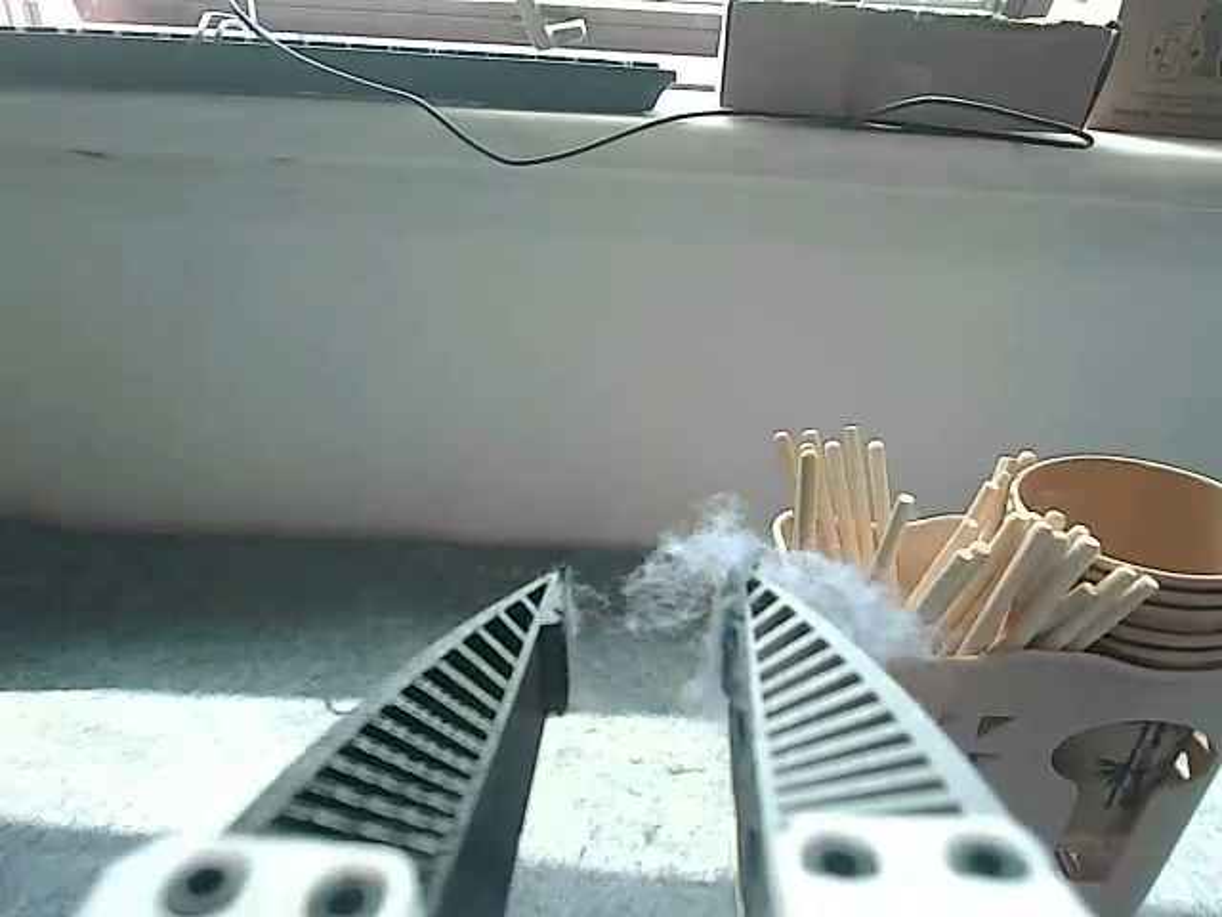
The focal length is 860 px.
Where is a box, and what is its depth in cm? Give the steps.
Position in the image: (919, 58)
Opposite edges: (723, 54), (1104, 80)
Span in the image = sqrt((1104 - 723)^2 + (80 - 54)^2) = 382 px
Physical span: about 18.8 cm
Depth = focal length * physical span / span in the image = 860 * 18.8 / 382 = 42.3 cm
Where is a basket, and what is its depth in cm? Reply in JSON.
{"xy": [1070, 763], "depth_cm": 26.4}
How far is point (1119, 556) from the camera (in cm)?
29.8
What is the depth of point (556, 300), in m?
0.498
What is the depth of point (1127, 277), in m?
0.482
